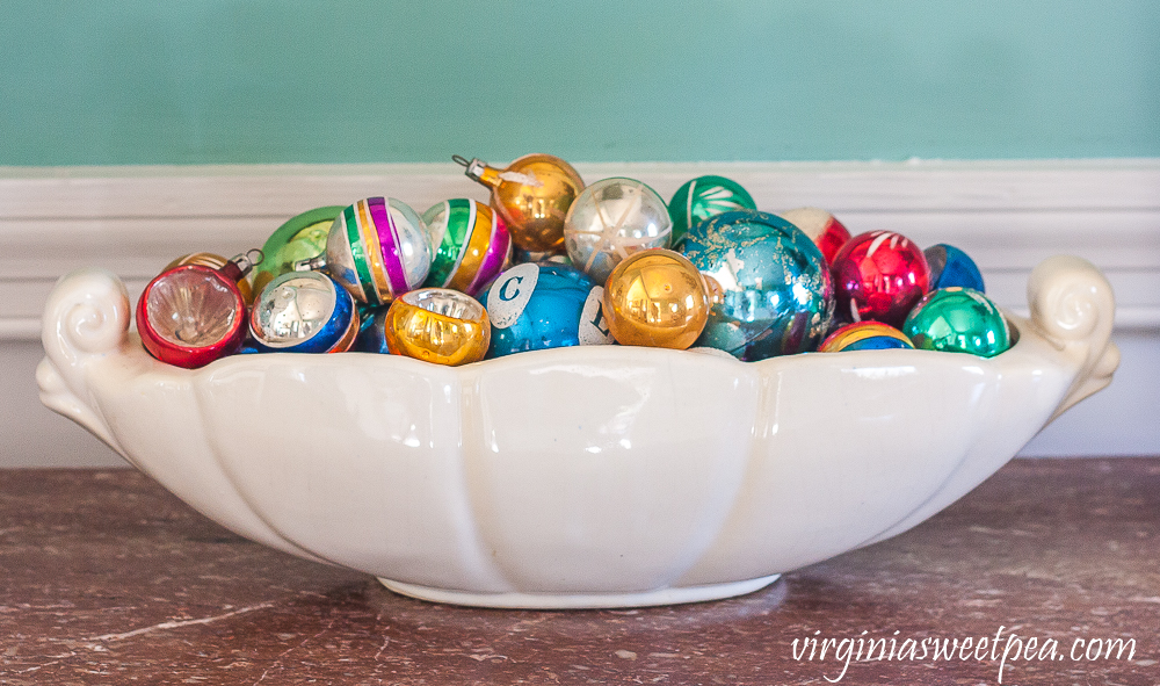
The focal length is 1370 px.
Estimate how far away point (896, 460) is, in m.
0.503
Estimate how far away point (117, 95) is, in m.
0.737
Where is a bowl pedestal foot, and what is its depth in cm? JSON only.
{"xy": [580, 599], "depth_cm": 53.9}
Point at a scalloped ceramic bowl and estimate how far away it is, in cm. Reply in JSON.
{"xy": [573, 452], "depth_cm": 48.3}
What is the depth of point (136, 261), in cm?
74.7
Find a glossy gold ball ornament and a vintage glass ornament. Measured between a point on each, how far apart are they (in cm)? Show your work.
Glossy gold ball ornament: pixel (530, 197), depth ≈ 58.6 cm
Vintage glass ornament: pixel (761, 284), depth ≈ 53.7 cm
Difference in the image plane ≈ 10.0 cm
Depth difference = 58.6 - 53.7 = 4.9 cm
Distance = √(difference in the image plane² + depth difference²) = √(10.0² + 4.9²) = 11.1 cm
